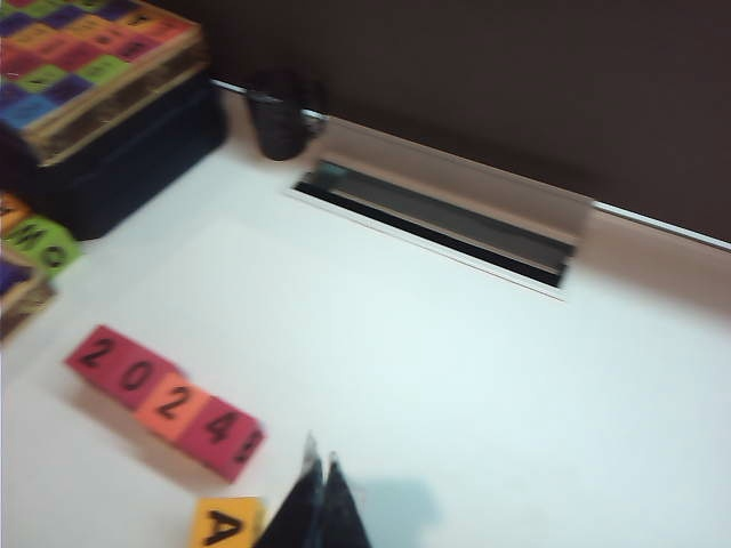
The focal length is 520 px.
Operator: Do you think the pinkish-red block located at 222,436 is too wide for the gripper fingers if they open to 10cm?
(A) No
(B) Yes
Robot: A
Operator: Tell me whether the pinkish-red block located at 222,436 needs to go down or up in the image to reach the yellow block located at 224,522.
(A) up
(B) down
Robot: B
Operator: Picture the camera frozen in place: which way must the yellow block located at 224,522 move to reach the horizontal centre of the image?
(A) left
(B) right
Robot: B
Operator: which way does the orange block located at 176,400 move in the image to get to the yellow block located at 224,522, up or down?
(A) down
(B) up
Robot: A
